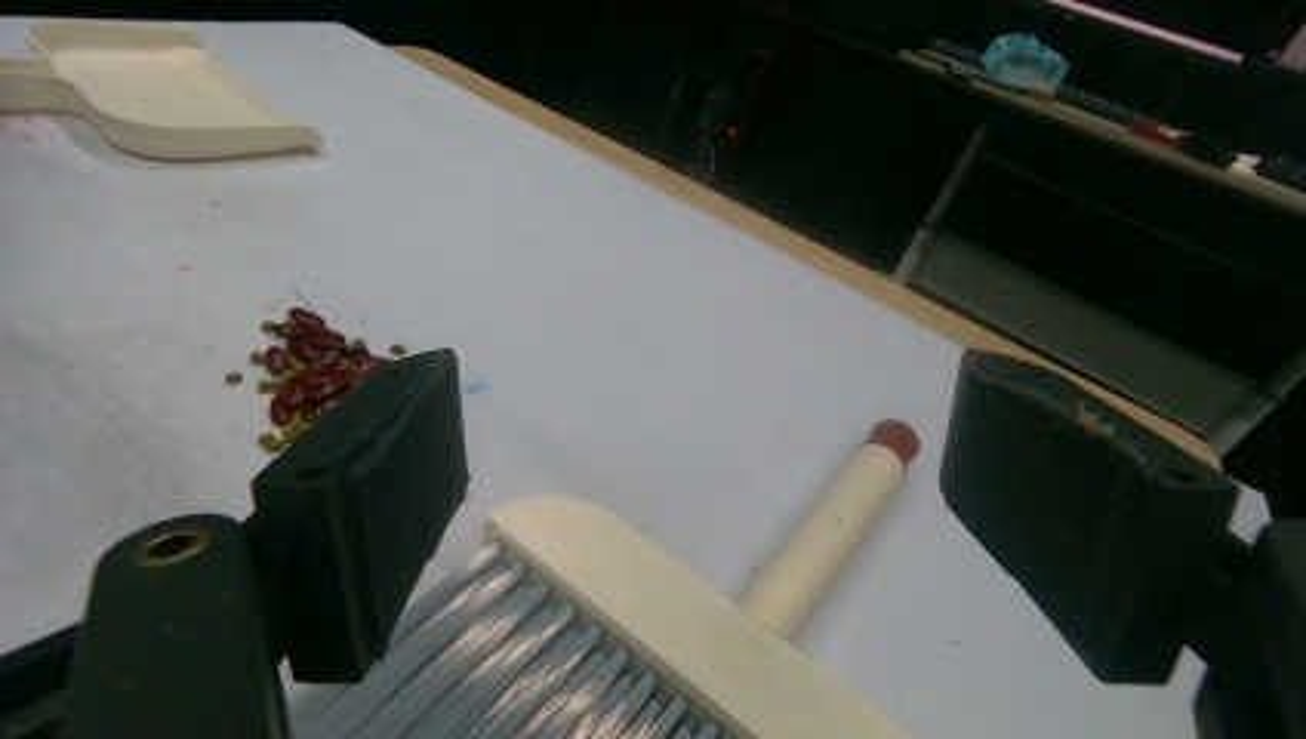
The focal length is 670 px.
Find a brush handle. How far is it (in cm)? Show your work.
Position in the image: (796, 577)
Opposite edges: (813, 509), (858, 542)
Apparent span = √((858 - 813)² + (542 - 509)²) = 56 px
Physical span ≈ 2.0 cm
Distance = focal length · physical span / apparent span = 670 · 2.0 / 56 = 23.9 cm
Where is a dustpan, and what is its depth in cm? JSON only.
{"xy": [133, 78], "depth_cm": 41.1}
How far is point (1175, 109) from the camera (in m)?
1.201
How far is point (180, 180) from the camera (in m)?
0.338
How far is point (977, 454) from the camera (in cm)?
9.1
